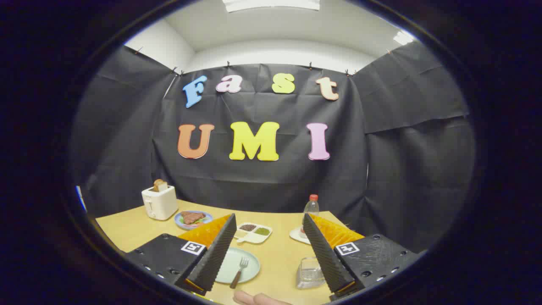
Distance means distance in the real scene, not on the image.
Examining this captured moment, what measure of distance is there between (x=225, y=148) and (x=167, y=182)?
0.618 m

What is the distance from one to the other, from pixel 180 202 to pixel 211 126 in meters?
0.672

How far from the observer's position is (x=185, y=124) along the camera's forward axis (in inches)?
35.40

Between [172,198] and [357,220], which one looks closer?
[172,198]

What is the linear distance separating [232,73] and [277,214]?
130.5 cm

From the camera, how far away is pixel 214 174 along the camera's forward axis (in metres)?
0.899

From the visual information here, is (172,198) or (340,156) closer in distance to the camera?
(172,198)

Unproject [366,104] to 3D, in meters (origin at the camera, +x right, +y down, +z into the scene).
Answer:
(0.752, -0.477, 0.848)

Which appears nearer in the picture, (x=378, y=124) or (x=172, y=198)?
(x=172, y=198)

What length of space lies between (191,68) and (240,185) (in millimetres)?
1446

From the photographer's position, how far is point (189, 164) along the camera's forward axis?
87.8 centimetres

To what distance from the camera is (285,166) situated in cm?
93.6

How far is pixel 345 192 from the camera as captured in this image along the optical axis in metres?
0.906

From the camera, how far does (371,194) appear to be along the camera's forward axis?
0.816 meters

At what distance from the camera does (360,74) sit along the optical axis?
0.820m

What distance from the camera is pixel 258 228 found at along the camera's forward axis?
53.3 cm

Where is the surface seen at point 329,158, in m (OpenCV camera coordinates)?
(0.403, 0.021, 0.950)

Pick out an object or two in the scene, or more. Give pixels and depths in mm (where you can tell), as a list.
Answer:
- white toaster (159,201)
- red-capped bottle (311,207): 463 mm
- wire cutlery holder (309,272)
- white dish (298,235): 473 mm
- pale green plate (247,258)
- divided condiment tray (253,232): 487 mm
